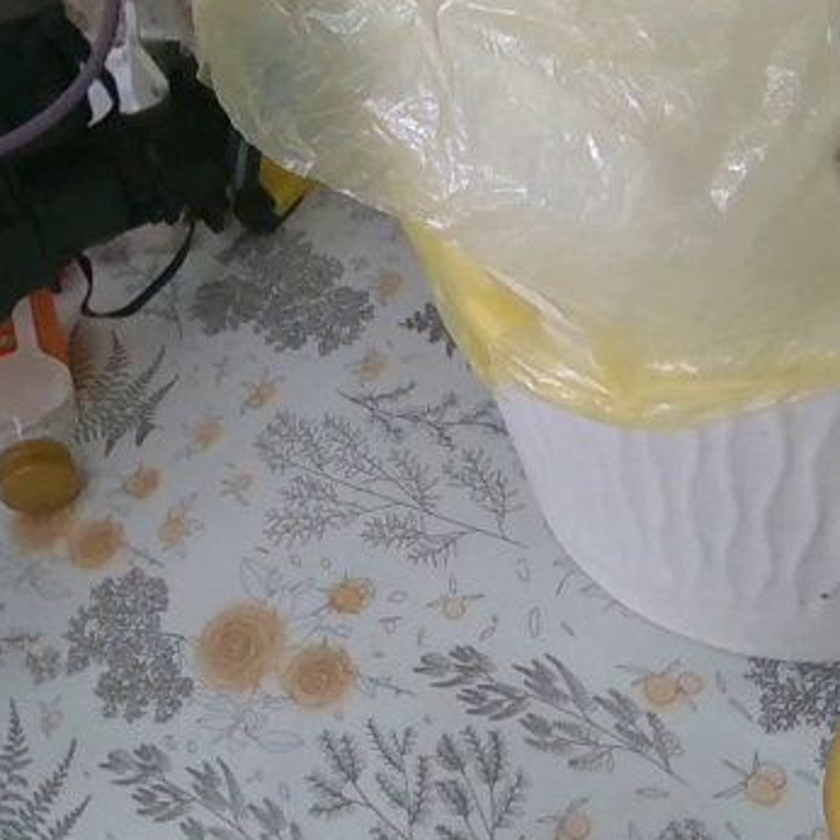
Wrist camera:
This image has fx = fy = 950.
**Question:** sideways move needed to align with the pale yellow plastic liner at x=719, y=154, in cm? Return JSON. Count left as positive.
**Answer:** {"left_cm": -5.8}

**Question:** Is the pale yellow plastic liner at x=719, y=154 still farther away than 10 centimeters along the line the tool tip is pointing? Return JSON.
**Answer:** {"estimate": false}

